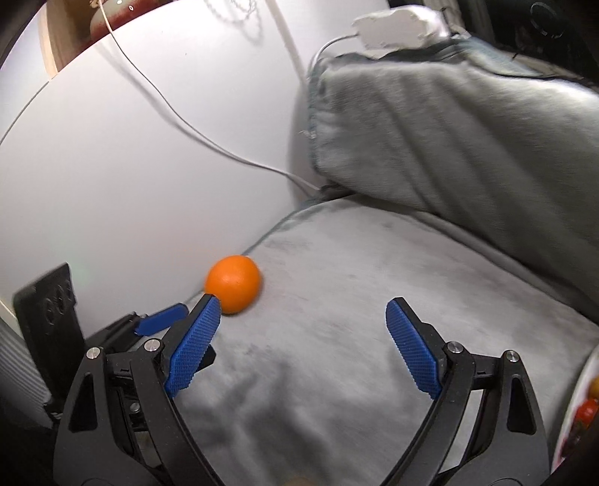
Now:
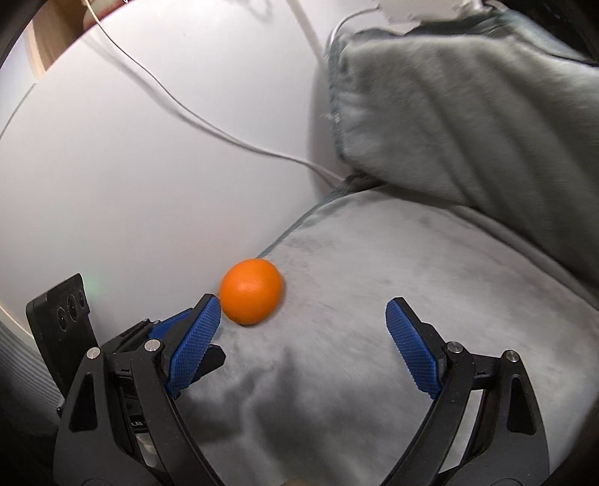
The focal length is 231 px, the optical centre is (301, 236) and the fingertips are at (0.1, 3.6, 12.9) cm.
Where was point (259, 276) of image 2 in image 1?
[241, 270]
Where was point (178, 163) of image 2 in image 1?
[173, 168]
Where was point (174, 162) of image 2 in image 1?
[170, 167]
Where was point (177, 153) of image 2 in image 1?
[173, 159]
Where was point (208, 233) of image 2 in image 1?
[196, 233]
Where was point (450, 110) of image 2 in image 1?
[410, 128]
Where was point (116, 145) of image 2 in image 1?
[119, 148]
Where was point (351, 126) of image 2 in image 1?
[325, 142]
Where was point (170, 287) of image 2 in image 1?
[158, 281]
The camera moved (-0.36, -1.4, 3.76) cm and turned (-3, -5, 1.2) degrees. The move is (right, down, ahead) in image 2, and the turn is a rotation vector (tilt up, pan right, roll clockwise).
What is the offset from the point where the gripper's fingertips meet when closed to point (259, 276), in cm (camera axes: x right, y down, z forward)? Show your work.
Same point in image 1: (241, 270)
Lens distortion: small
With the camera's turn undone = (241, 270) rotated by (3, 5, -1.2) degrees = (263, 258)
Disparity in y = 258 - 276 = -18 px
Pixels from centre = 258 - 236 = 22 px
Depth = (focal length · move down - pixels from centre · move ahead) / disparity = (231 · (-1.4) - 22 · 3.76) / (-18) = (-323.4 - 82.72) / (-18) = -406.12 / (-18) = 22.6 cm
Right of the camera ≈ -4.2 cm
Down from the camera ≈ 4.1 cm
Offset = (right, down, depth) - fingertips = (-4.2, 4.1, 22.6) - (0.1, 3.6, 12.9) = (-4.3, 0.5, 9.7) cm
Between the fingers? no
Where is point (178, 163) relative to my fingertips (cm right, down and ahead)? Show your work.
Same point in image 1: (173, 168)
Lens distortion: too large to triangulate
Depth ≈ 22.0 cm
Right of the camera ≈ -13.6 cm
Down from the camera ≈ -8.1 cm
Offset = (right, down, depth) - fingertips = (-13.6, -8.1, 22.0) - (0.1, 3.6, 12.9) = (-13.7, -11.7, 9.1) cm
Between the fingers? no
